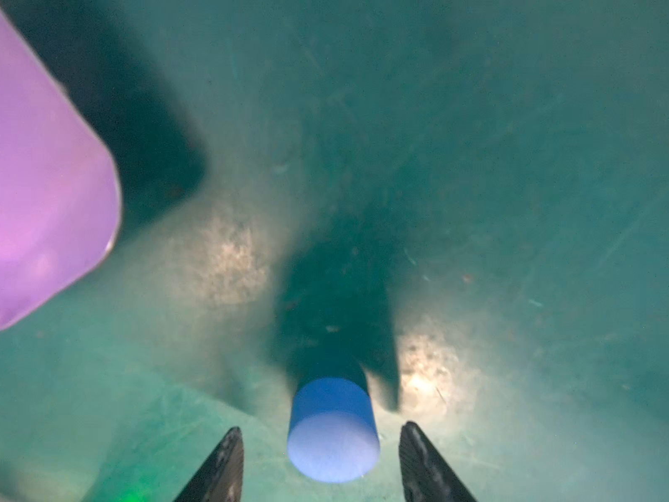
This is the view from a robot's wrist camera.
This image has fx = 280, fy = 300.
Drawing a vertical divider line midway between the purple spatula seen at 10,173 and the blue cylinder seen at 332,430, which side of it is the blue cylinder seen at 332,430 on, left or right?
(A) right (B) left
A
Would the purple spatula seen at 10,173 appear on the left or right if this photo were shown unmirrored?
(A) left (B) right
A
